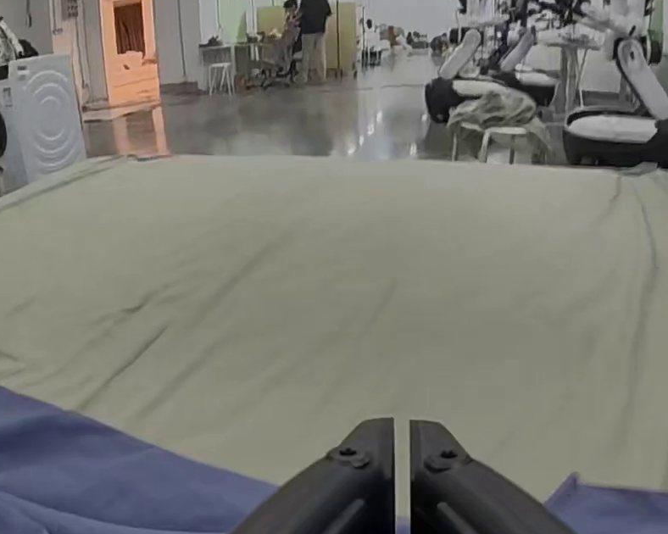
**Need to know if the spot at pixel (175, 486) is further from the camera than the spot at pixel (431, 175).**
No.

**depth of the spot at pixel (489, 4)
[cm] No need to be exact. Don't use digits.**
Three hundred twenty-seven centimetres.

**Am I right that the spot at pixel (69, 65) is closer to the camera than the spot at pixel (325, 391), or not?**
No.

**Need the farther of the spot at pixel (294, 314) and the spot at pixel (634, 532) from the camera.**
The spot at pixel (294, 314).

